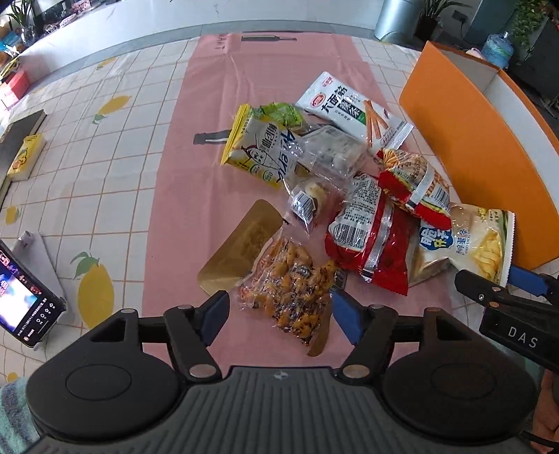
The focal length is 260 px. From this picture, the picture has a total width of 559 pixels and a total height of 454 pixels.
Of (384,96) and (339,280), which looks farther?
(384,96)

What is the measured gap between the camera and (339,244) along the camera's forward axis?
0.205 metres

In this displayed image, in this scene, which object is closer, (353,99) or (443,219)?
(443,219)

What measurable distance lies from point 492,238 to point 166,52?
0.538m

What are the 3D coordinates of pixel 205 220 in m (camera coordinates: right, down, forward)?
(-0.067, -0.011, 0.228)

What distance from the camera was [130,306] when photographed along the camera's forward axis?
19.1 centimetres

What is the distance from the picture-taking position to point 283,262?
195mm

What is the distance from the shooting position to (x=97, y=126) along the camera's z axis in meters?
0.269

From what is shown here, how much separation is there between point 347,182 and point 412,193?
2.32 inches

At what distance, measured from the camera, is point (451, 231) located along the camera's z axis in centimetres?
21.1

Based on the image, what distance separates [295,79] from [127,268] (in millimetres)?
316

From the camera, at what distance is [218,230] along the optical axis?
0.736 ft

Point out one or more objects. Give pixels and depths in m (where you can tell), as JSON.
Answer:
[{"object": "yellow pack", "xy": [26, 157]}, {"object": "pink cloth", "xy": [196, 168], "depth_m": 0.249}, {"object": "phone", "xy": [24, 297]}, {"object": "gold card", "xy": [241, 244], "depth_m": 0.196}]

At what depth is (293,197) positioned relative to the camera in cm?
20.4

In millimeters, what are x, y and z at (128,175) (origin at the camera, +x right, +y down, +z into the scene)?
(-163, -61, 241)

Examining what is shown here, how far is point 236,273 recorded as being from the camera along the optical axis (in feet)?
0.646

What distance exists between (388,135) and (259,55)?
0.795 ft

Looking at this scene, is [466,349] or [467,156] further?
[467,156]
